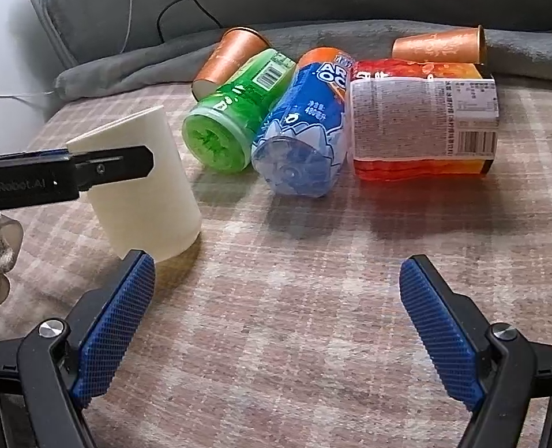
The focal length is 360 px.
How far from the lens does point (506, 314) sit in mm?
166

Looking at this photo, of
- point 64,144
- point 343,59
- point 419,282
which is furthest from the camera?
point 64,144

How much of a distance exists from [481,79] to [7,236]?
0.304m

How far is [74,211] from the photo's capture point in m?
0.331

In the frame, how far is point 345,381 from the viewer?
0.571ft

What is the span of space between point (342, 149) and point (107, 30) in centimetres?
48.4

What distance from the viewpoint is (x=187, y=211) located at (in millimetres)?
235

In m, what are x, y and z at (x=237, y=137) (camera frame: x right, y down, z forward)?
(-0.030, -0.067, 0.268)

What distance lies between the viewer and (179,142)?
0.365 metres

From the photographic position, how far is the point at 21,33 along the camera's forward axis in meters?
0.469

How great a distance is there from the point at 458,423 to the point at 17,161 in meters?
0.243

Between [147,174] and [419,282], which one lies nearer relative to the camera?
[419,282]

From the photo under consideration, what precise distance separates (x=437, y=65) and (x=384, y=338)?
0.563 ft

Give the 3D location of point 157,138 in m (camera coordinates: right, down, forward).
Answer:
(-0.071, -0.049, 0.199)

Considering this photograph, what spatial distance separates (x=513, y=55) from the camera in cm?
26.2

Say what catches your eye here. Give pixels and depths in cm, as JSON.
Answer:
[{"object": "plaid blanket", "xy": [388, 288], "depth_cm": 20.2}]

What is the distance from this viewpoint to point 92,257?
28.2 cm

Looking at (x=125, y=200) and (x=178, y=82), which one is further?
(x=178, y=82)
